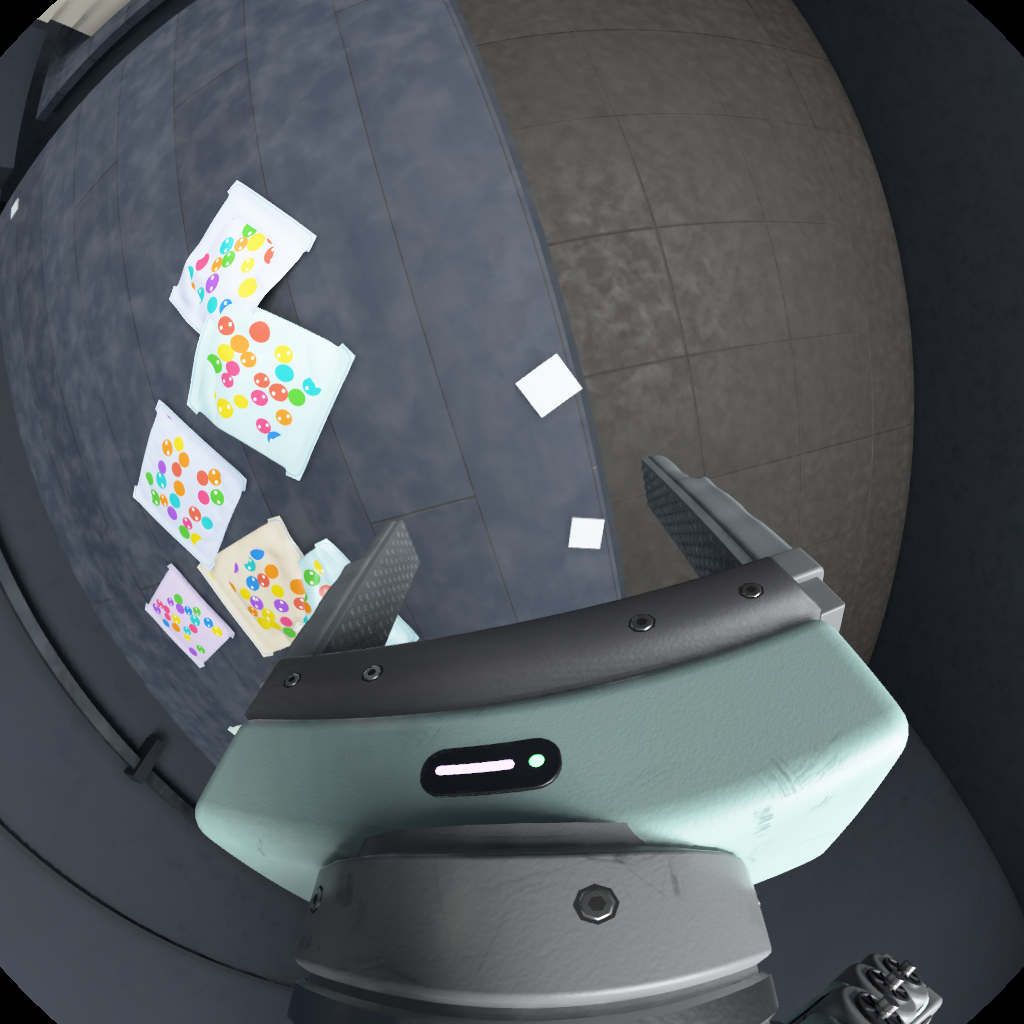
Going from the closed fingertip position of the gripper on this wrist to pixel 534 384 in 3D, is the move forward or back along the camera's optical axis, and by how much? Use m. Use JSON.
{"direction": "forward", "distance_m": 0.183}

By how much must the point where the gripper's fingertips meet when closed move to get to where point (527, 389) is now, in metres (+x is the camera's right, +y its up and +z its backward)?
(0.008, 0.114, -0.185)

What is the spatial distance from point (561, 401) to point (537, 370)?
3.7 centimetres

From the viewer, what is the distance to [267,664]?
52.1 centimetres

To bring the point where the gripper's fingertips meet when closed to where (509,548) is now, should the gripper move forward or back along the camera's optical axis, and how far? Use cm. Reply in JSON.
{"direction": "forward", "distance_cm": 25.2}

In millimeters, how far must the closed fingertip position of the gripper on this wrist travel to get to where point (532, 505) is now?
233

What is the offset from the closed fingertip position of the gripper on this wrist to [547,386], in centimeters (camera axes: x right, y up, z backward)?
(2.7, 11.7, -18.3)

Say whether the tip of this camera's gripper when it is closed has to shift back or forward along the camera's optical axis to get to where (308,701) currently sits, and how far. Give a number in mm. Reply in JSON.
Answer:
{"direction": "back", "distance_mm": 119}

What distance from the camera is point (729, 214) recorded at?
0.90 metres

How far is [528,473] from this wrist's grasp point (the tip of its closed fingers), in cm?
22.3

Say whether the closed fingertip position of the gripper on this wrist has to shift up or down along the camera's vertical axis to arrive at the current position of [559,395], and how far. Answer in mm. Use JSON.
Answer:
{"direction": "up", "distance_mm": 109}

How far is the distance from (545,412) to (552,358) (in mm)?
51

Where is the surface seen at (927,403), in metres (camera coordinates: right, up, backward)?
(1.658, 0.433, -1.006)

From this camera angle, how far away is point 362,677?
0.233ft

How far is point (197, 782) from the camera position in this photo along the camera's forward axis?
68.1 centimetres

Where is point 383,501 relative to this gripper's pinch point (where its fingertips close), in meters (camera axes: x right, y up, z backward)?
(-0.140, 0.012, -0.232)

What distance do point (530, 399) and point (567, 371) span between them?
4.3cm

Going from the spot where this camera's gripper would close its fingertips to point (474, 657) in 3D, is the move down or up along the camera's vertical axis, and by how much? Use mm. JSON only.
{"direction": "down", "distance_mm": 25}

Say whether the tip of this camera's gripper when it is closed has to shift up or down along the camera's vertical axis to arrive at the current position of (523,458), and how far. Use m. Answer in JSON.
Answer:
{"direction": "up", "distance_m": 0.053}

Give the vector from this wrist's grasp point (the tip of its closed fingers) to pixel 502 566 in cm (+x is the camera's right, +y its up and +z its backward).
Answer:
(-1.6, -5.9, -26.0)
